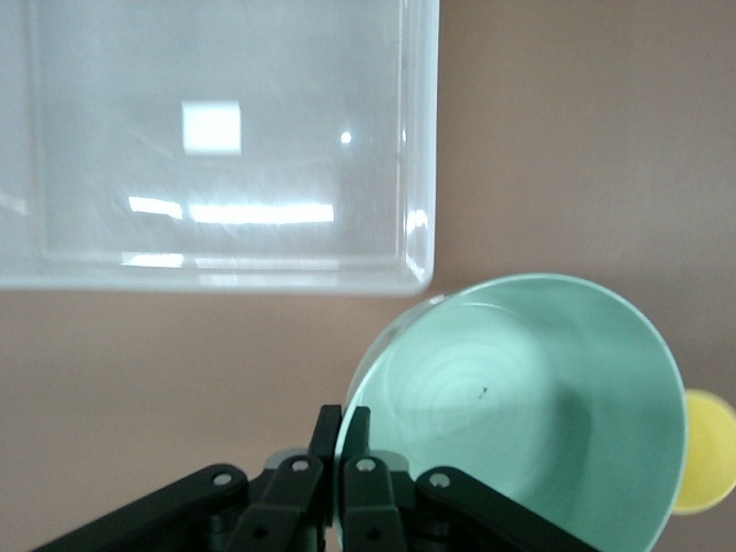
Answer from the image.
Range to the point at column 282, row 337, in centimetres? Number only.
35.7

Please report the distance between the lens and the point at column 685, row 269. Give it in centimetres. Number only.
35.0

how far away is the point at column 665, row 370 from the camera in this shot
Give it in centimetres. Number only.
15.6

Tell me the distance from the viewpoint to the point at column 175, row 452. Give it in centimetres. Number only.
36.4

